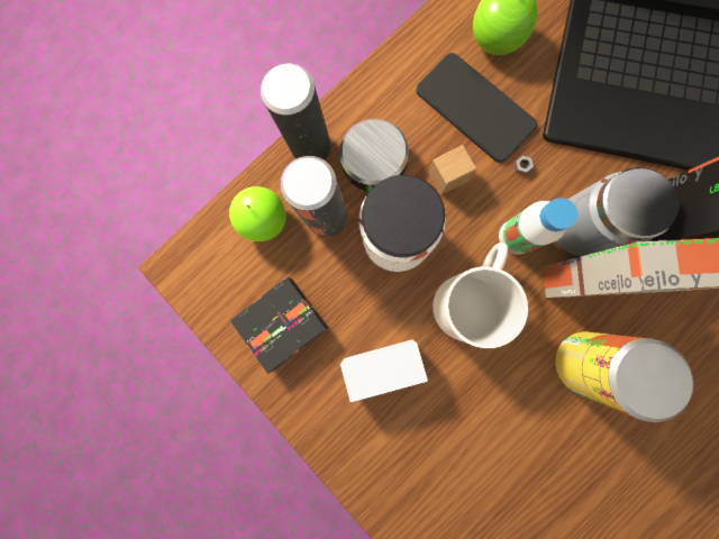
depth of the block at (383,371) = 0.399 meters
depth of the bottle at (538,225) = 0.364 meters
depth of the mug at (482,303) = 0.446 meters
depth of the box at (637,270) = 0.288 meters
depth of the spot at pixel (599,396) = 0.360 meters
depth of the spot at pixel (265,98) = 0.351 meters
